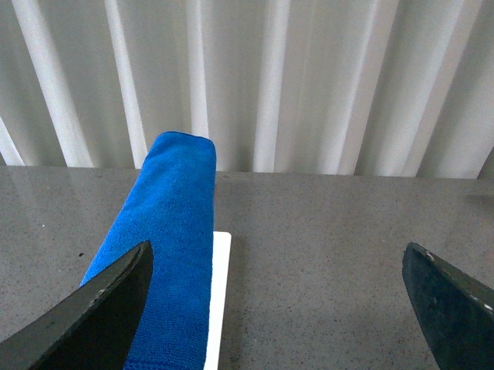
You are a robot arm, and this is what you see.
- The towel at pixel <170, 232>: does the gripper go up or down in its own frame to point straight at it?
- down
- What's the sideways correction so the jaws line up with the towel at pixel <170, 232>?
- left by 7.3 cm
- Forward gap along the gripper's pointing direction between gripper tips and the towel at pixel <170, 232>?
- about 13.1 cm
